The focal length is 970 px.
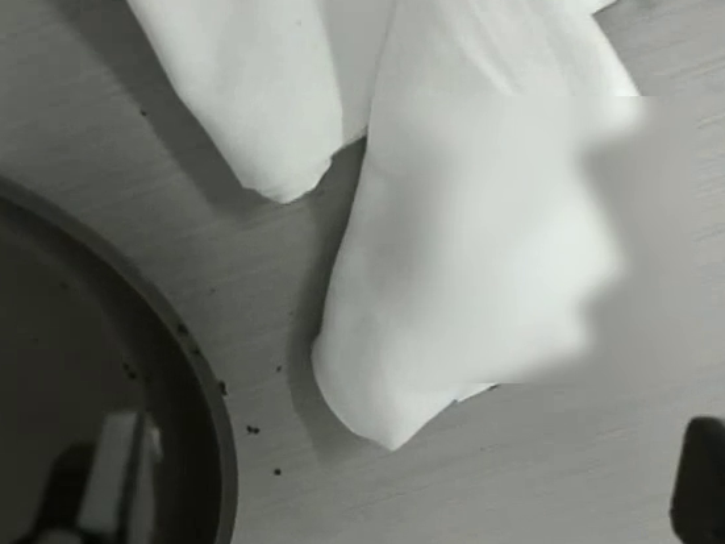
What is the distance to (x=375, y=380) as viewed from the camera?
0.41 meters

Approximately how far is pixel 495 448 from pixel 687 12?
0.688 feet

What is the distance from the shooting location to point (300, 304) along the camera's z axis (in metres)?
0.43

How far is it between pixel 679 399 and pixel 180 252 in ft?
0.83

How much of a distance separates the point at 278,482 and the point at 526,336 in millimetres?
141

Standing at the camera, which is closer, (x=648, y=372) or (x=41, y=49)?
(x=41, y=49)

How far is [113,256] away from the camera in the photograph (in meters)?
0.36

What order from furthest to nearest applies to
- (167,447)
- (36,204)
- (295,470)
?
(295,470) → (167,447) → (36,204)

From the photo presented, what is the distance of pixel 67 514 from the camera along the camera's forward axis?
11.8 centimetres

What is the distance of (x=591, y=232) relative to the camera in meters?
0.41

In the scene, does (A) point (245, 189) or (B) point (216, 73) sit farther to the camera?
(A) point (245, 189)

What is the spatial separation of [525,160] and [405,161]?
4.4 cm

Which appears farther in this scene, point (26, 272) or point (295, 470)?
point (295, 470)

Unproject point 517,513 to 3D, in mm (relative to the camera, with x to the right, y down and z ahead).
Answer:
(78, 124, 501)

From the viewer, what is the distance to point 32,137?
1.222 feet

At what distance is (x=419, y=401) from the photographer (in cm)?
42.2

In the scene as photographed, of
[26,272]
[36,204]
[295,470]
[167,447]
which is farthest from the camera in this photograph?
[295,470]

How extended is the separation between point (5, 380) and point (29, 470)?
5.0 centimetres

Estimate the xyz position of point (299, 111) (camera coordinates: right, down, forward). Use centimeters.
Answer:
(-2.4, -6.0, 36.8)

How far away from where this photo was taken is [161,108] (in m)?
0.38

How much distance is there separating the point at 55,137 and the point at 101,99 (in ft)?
0.08

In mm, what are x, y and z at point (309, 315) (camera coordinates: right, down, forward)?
(-24, 19, 430)

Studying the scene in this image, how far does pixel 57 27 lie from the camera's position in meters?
0.36
